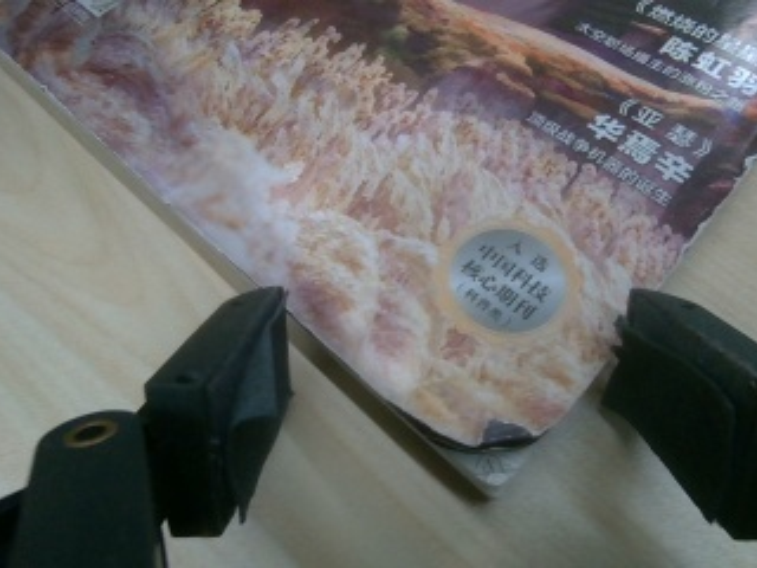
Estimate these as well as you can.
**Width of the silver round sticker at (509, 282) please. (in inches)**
1.1 in.

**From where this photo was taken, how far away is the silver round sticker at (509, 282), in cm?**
11.6 cm.

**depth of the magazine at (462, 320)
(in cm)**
11.6 cm.

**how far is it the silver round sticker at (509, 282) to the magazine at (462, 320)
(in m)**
0.014 m.

